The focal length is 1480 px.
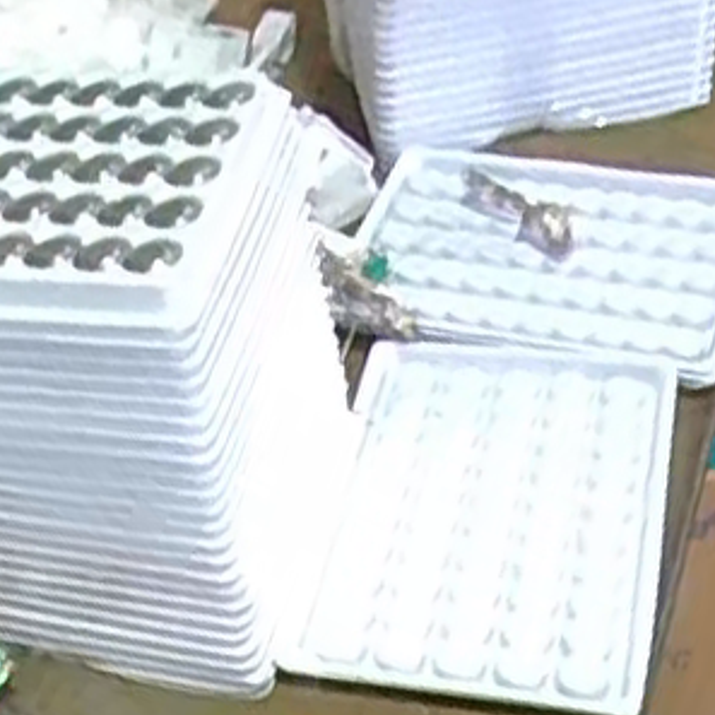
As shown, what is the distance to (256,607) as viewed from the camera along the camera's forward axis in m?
0.367

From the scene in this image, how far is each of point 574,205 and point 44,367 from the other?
24.7 centimetres

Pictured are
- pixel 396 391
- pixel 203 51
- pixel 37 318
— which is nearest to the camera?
pixel 37 318

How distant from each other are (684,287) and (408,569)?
147 mm

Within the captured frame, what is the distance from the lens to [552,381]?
0.452m

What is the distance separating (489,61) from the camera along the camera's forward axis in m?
0.545

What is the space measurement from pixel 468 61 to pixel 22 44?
15.8 cm

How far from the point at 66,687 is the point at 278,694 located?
0.058 metres

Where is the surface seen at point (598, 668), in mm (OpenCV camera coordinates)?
(62, 80, 376)

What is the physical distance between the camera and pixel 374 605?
393 mm

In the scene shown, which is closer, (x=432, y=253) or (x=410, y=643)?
(x=410, y=643)

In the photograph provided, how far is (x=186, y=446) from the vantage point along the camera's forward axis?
0.336 metres

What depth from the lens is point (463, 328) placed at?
18.72 inches

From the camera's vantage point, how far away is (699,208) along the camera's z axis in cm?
51.1

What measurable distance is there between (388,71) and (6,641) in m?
0.252

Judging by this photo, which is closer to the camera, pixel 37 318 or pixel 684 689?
pixel 37 318

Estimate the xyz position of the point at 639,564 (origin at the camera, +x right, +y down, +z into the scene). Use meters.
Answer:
(0.076, 0.056, 0.396)

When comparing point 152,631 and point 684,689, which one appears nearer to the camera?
point 152,631

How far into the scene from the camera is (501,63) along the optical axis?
0.547 m

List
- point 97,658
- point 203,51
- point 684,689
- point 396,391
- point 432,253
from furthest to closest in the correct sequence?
point 684,689 > point 203,51 > point 432,253 > point 396,391 > point 97,658

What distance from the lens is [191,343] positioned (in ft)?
1.037

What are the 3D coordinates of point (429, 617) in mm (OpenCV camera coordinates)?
(19, 70, 392)
